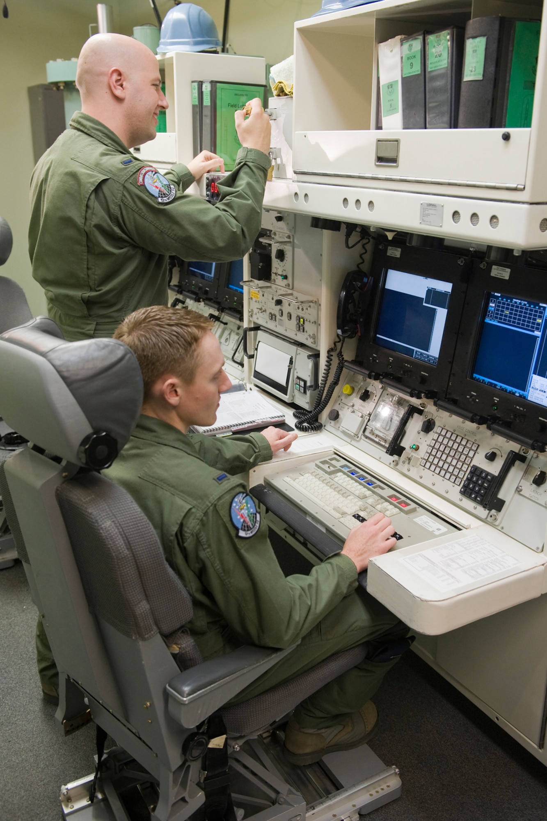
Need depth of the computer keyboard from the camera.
Roughly 2.45 m
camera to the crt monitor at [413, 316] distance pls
Roughly 2.60 m
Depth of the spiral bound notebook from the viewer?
Roughly 2.87 m
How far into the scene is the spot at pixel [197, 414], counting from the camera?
Roughly 2.11 m
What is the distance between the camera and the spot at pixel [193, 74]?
Roughly 3.00 m
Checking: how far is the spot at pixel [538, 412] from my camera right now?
Roughly 2.28 m
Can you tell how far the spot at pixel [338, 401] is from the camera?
Roughly 2.86 m
